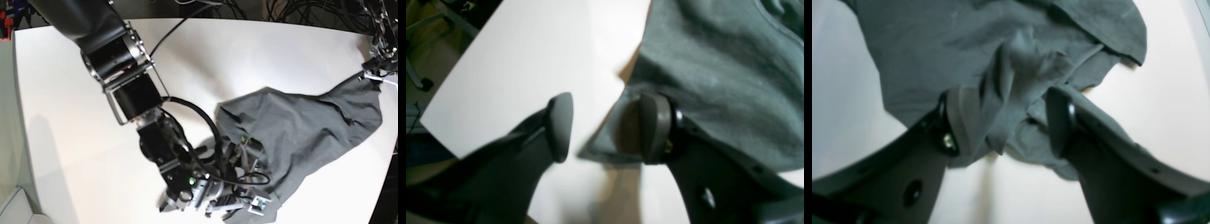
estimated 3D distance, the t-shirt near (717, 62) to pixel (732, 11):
3.4 centimeters.
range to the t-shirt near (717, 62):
12.5 centimeters.
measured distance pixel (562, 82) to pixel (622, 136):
6.3 centimeters.
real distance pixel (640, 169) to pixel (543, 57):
11.3 centimeters.
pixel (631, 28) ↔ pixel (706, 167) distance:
11.3 centimeters.
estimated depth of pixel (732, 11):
11.5 centimeters.
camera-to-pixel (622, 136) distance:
12.6 centimeters.
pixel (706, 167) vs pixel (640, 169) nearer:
Pixel (706, 167).
